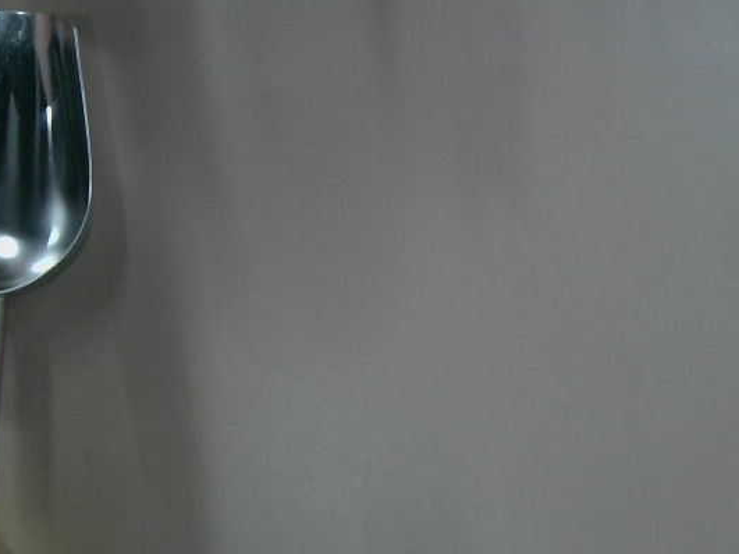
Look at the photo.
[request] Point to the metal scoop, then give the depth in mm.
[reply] (9, 155), 319 mm
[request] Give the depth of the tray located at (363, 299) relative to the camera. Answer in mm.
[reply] no tray in this image
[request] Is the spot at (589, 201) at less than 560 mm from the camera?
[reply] yes
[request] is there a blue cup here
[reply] no
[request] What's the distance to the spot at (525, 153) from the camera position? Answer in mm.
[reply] 359
